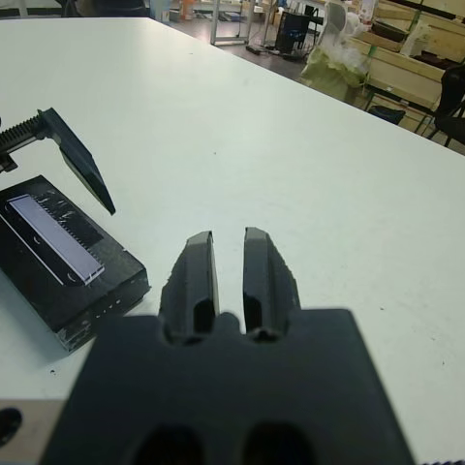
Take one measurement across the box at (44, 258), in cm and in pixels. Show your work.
Real span ~ 5.7 cm
Edges: (14, 283), (91, 221)
Span in the image = sqrt((91 - 14)**2 + (283 - 221)**2) = 99 px
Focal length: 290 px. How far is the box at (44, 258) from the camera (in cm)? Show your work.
Distance = focal length * real span / span in the image = 290 * 5.7 / 99 = 16.7 cm
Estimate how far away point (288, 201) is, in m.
0.290
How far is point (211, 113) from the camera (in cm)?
41.7
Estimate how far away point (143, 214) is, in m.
0.240
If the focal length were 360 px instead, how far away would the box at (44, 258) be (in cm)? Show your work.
Distance = focal length * real span / span in the image = 360 * 5.7 / 99 = 20.7 cm
